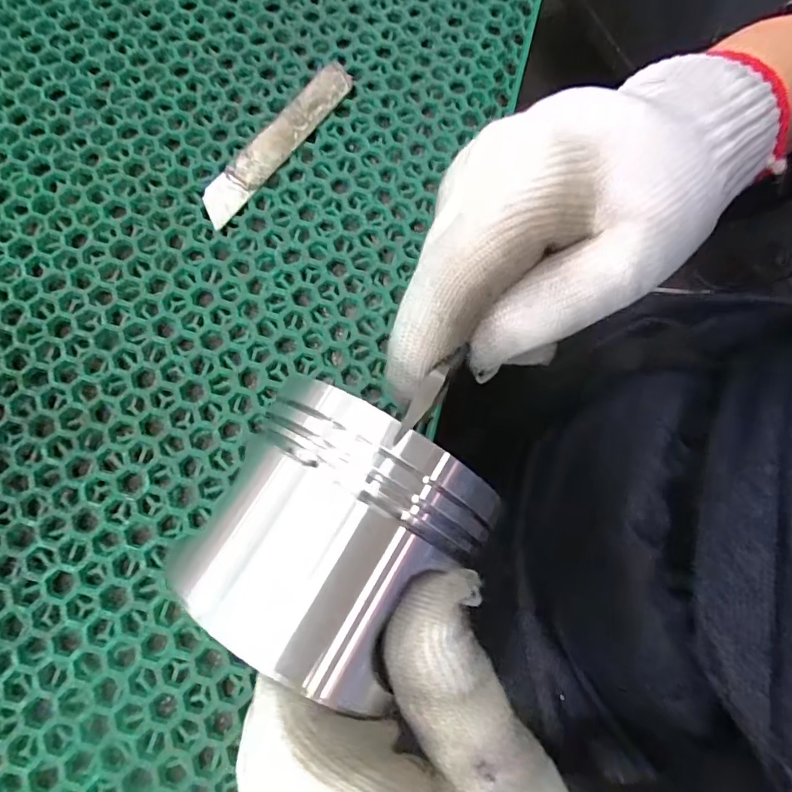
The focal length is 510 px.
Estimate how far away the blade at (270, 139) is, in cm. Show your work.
Endpoints: (345, 69), (208, 215)
Physical size ≈ 9.5 cm
Size in pixels = sqrt((345 - 208)^2 + (215 - 69)^2) = 200 px
Depth = focal length * physical size / size in pixels = 510 * 9.5 / 200 = 24.2 cm
